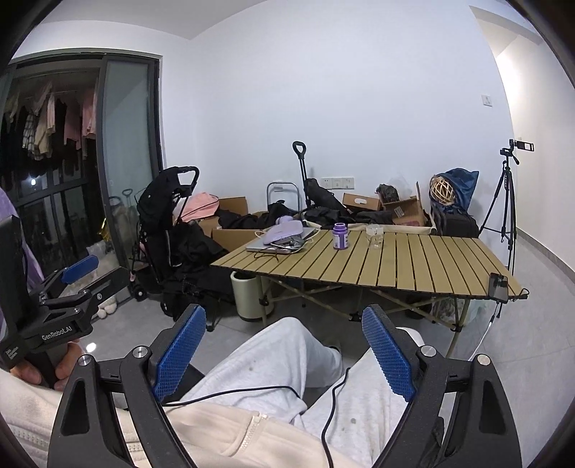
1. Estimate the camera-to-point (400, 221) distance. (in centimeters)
110.5
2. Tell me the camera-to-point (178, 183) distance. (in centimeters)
109.8
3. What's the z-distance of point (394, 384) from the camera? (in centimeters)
8.1
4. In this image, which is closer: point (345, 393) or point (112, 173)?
point (345, 393)
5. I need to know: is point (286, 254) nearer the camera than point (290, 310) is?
Yes.
